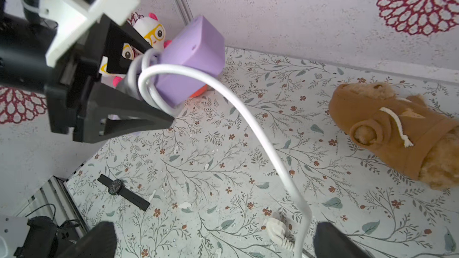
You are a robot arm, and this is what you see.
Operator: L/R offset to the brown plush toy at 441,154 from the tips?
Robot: About 0.333 m to the right.
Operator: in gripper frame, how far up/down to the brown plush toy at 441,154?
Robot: Shift 0.103 m down.
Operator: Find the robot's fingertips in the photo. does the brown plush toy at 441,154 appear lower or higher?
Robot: In the photo, the brown plush toy at 441,154 appears higher than the robot's fingertips.
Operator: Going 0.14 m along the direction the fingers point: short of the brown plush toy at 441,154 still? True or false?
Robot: true
